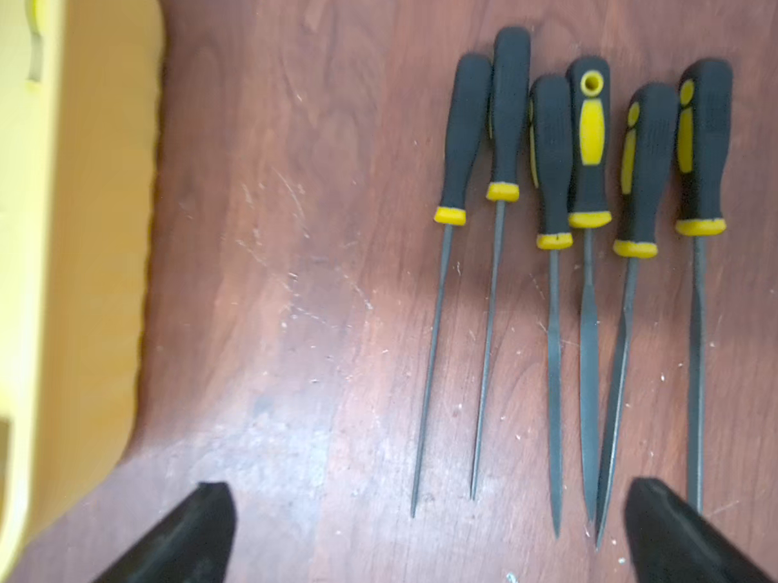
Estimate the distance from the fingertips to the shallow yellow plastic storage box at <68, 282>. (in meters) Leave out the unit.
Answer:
0.127
